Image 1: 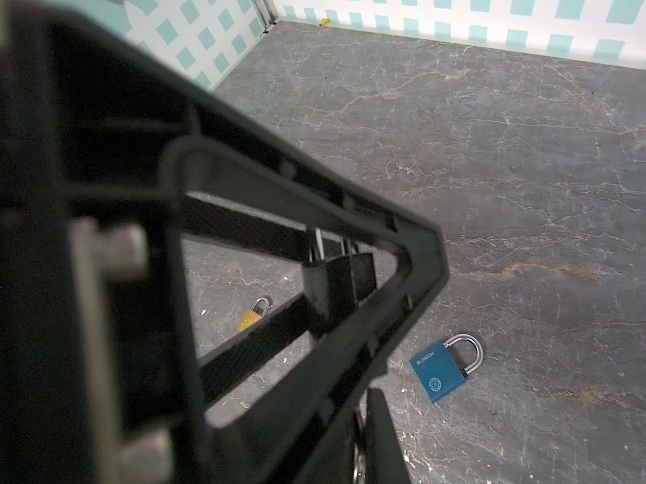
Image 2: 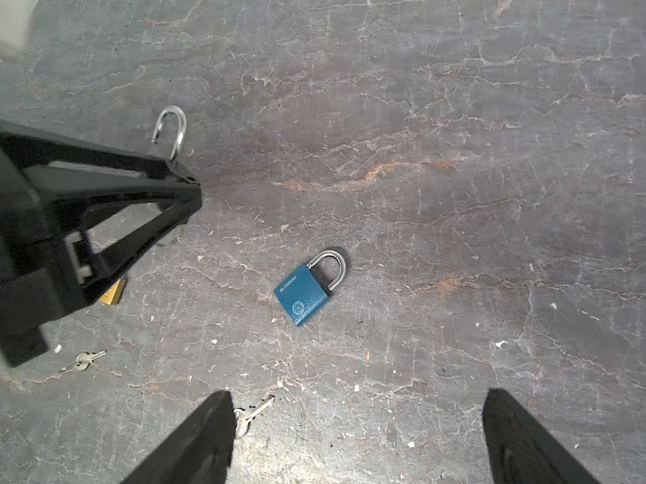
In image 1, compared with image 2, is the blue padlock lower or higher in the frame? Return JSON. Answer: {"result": "lower"}
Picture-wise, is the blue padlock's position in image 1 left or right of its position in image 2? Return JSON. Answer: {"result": "right"}
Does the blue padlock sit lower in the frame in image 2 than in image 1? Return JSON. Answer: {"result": "no"}
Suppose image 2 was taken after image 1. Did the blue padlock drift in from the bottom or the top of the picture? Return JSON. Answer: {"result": "the bottom"}
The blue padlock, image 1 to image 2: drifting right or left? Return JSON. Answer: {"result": "left"}
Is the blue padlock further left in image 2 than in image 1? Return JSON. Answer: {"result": "yes"}
